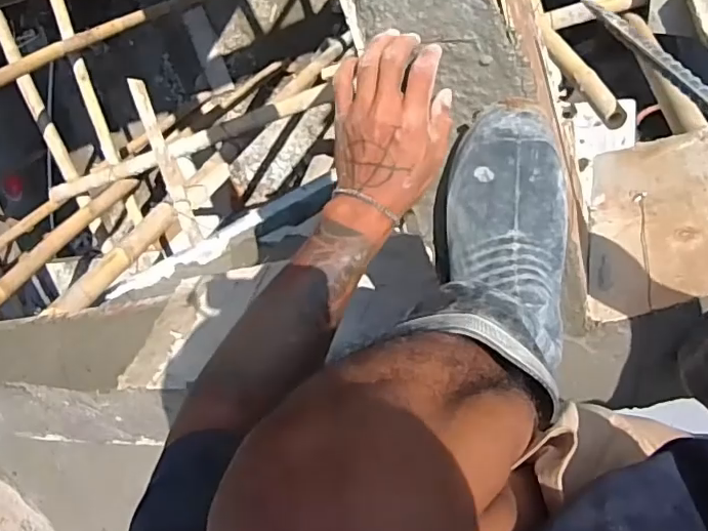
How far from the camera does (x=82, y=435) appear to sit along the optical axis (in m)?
0.946

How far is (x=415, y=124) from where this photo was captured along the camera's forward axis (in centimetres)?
45.0

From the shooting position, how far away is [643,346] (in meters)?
0.577

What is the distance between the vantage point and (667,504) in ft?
0.852

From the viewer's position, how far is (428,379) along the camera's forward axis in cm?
28.0

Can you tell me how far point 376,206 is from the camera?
18.44 inches

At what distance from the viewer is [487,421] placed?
0.272m

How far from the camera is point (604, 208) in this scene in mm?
752

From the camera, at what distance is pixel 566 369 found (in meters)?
0.619
